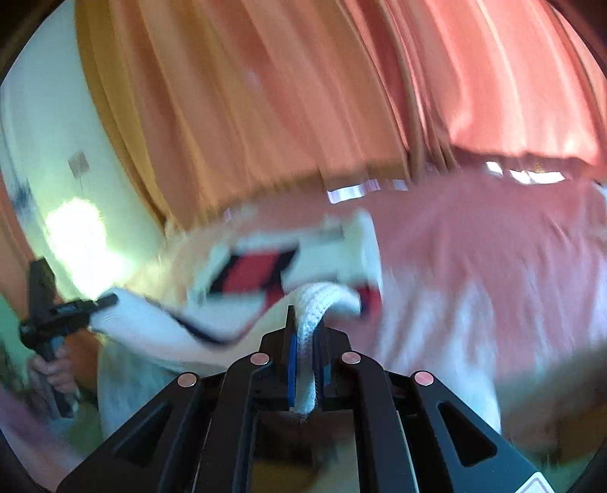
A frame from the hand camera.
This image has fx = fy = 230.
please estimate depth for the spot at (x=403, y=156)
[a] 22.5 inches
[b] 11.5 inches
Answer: a
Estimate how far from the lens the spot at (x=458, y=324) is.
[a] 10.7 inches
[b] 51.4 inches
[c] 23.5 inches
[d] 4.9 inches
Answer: a
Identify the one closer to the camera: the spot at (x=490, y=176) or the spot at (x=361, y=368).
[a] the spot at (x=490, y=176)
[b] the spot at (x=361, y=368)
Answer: b
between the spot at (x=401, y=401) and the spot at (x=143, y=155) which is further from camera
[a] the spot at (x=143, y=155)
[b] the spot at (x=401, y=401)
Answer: a
